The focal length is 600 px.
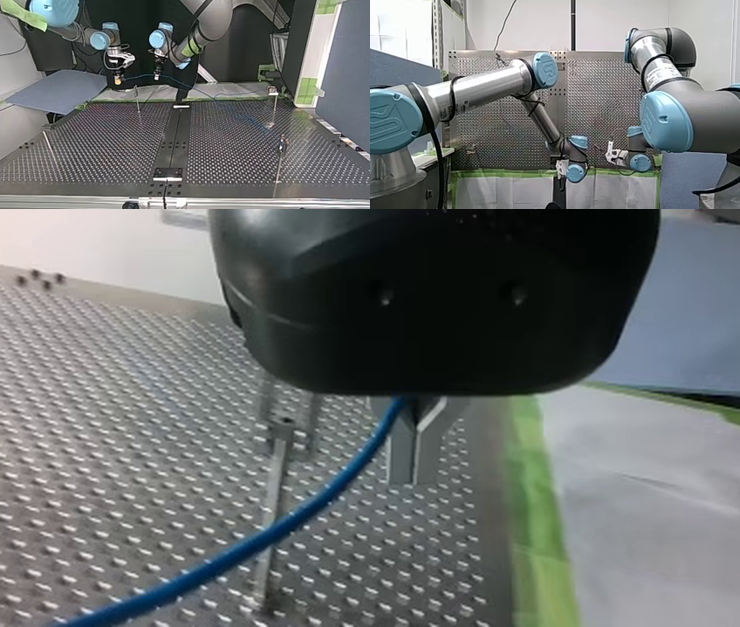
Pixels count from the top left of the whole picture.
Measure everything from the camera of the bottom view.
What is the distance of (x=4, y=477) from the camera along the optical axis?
1.330ft

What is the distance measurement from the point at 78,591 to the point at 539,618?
10.66 inches

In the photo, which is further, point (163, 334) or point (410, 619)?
point (163, 334)

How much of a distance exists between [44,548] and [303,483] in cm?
17.6

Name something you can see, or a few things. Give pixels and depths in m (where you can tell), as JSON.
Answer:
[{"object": "thin clip post", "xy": [276, 481], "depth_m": 0.303}, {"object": "cable", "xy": [236, 556]}]

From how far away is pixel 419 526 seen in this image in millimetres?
431

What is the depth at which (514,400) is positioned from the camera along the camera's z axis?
65.1 cm

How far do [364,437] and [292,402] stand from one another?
8.2 centimetres

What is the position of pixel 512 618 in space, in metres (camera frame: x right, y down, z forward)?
(0.088, 0.124, 0.368)

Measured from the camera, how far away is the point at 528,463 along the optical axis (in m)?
0.537

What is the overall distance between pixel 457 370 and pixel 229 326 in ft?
2.082

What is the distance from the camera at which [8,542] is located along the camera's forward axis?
0.353 meters

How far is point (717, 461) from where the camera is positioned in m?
0.642

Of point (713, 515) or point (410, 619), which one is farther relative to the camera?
point (713, 515)

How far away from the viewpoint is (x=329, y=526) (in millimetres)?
414

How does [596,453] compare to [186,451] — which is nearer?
[186,451]

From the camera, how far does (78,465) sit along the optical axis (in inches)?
16.83

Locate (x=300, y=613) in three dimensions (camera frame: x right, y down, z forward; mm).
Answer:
(-40, 113, 343)
